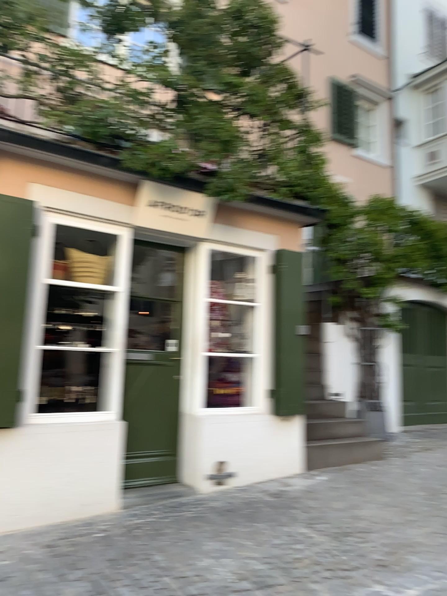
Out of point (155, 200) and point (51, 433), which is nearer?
point (51, 433)

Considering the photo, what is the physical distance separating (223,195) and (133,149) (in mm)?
927

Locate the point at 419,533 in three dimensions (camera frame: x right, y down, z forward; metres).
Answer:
(1.44, 1.77, 3.62)

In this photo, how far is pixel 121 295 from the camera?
4.28m

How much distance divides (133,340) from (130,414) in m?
0.67

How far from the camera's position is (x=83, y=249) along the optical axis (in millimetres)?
4207

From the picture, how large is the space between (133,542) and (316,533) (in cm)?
130

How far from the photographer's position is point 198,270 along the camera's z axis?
15.6ft

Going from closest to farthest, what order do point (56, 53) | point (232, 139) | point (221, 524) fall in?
point (221, 524)
point (56, 53)
point (232, 139)

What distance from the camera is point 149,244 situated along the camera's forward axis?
4816mm

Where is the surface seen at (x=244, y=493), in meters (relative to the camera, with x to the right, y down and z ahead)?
(0.19, 1.76, 4.32)

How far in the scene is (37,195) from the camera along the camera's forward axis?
390 cm

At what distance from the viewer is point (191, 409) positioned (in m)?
4.54

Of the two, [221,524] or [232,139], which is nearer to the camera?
[221,524]

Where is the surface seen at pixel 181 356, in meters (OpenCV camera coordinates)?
(-0.39, 0.62, 4.73)

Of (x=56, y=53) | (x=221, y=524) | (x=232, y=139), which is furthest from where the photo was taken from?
(x=232, y=139)

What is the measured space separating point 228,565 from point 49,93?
369cm

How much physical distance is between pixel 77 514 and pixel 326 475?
8.00 ft

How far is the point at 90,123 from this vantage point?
385 cm

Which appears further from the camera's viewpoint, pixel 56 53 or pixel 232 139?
pixel 232 139

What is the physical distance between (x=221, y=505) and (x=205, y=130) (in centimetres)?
320

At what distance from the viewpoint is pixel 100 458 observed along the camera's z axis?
396 centimetres

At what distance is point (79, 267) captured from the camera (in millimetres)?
4145
